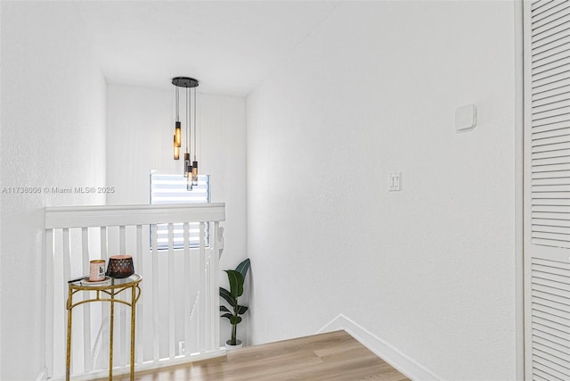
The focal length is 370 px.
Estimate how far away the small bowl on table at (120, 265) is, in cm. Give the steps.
Endpoints: (105, 272), (135, 271)
True size ≈ 14.4 cm
Size in pixels = √((135 - 105)² + (272 - 271)²) = 30 px
Distance from the camera = focal length × true size / size in pixels = 370 × 14.4 / 30 = 177.6 cm
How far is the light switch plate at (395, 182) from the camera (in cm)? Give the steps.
Endpoints: (395, 172), (395, 191)
True size ≈ 11.1 cm
Size in pixels = 191 - 172 = 19 px
Distance from the camera = focal length × true size / size in pixels = 370 × 11.1 / 19 = 216.2 cm
